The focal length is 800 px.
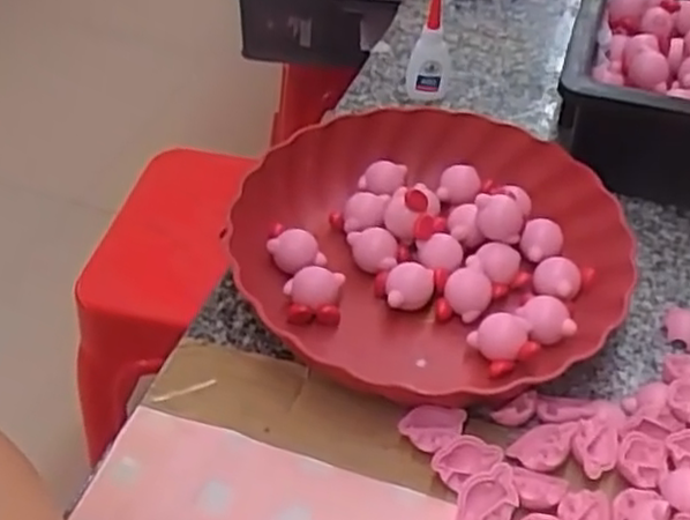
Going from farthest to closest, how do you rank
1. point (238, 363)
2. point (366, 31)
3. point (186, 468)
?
point (366, 31), point (238, 363), point (186, 468)

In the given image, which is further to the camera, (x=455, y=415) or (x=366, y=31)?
(x=366, y=31)

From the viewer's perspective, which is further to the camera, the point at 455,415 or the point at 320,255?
the point at 320,255

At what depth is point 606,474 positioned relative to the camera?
16.45 inches

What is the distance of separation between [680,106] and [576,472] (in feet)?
0.790

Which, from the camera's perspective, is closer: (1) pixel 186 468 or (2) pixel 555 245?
(1) pixel 186 468

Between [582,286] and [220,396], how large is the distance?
228 millimetres

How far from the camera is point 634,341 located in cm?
48.9

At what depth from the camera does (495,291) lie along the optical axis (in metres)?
0.495

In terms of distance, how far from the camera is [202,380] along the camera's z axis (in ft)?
1.483

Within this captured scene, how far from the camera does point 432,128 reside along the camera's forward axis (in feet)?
1.830

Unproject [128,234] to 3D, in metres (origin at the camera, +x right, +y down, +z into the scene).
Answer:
(-0.238, -0.028, 0.891)

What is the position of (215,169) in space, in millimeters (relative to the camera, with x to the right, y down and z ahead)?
(-151, -105, 943)

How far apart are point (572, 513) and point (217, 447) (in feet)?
0.601

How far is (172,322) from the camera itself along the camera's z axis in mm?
812

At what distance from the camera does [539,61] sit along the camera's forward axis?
695mm

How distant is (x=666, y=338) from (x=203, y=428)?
0.282 meters

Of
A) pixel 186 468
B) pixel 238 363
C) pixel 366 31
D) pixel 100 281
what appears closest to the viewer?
pixel 186 468

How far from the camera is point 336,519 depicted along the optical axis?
15.46 inches

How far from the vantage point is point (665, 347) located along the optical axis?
0.483 m

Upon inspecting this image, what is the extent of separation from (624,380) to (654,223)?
144mm

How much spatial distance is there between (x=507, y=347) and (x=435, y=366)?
43mm

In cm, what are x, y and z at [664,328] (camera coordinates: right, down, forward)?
(19.8, 4.3, 49.2)
